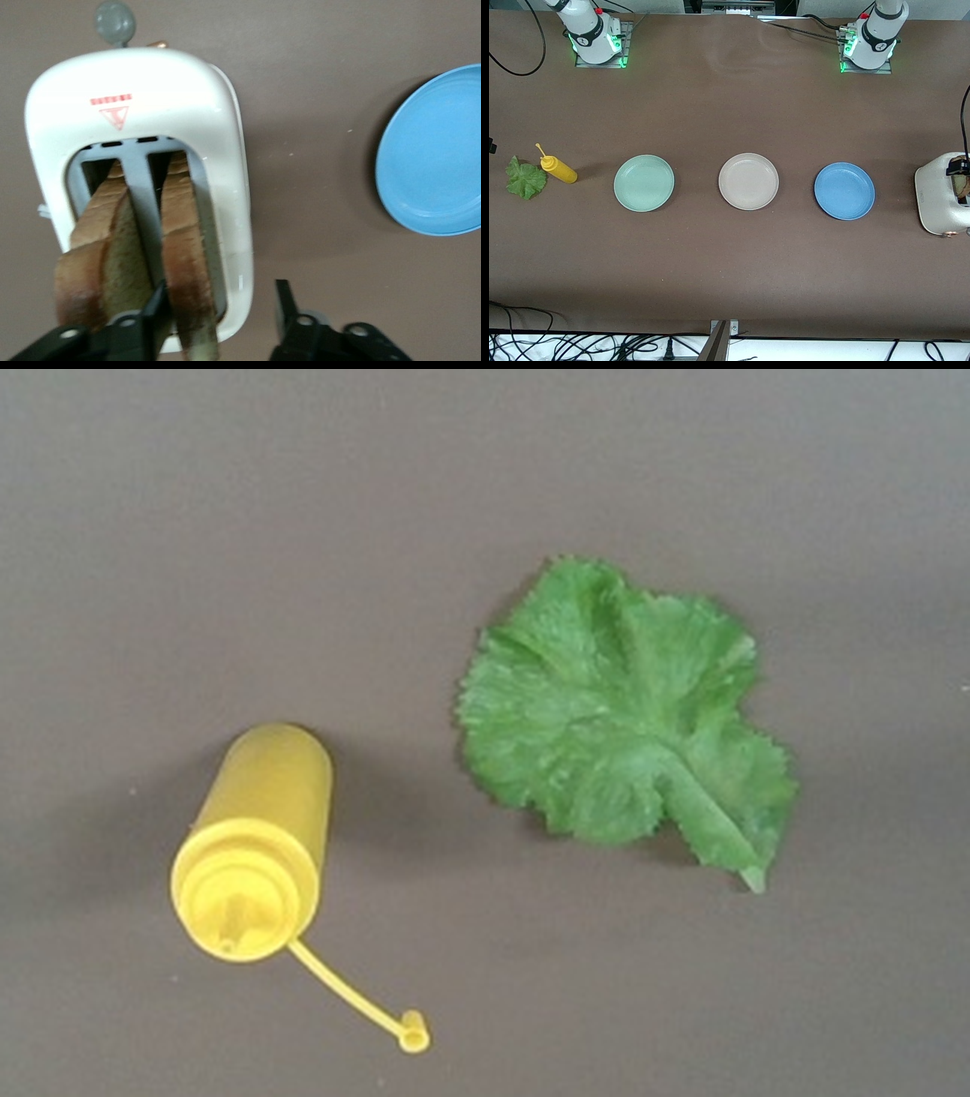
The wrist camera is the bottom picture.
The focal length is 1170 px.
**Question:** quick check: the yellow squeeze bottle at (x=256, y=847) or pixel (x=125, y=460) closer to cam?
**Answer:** The yellow squeeze bottle at (x=256, y=847) is nearer the lens.

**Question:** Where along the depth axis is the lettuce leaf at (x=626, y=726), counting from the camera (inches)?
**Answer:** That's 19.7 inches.

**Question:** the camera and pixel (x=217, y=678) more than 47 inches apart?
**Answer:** Nope.

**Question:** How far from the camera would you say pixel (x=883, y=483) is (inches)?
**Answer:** About 19.3 inches from the camera.

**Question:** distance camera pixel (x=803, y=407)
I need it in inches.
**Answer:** 18.9 inches, roughly.

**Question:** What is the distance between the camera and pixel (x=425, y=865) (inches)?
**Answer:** 20.3 inches.

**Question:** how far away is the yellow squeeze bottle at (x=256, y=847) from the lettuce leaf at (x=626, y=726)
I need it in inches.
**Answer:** Best guess: 7.7 inches.

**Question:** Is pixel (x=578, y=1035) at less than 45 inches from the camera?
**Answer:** Yep.

